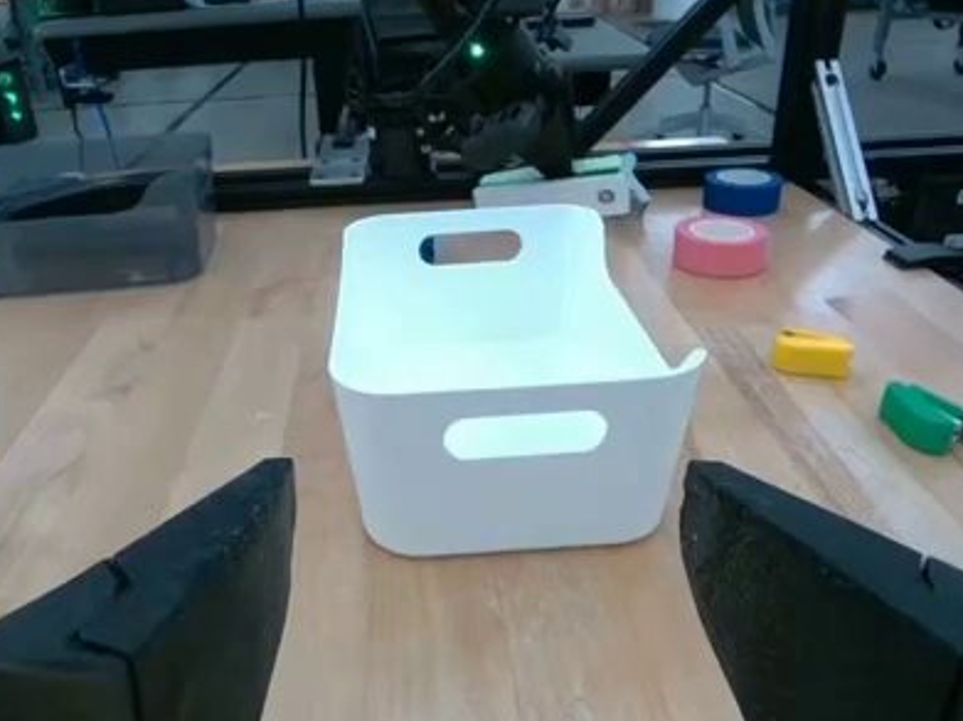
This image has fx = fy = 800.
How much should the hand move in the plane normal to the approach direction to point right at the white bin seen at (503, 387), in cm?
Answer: 2.2 centimeters right and 5.2 centimeters down
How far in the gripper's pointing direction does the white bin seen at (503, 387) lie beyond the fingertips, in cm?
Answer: Roughly 15.6 centimeters
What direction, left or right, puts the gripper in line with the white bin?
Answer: Right
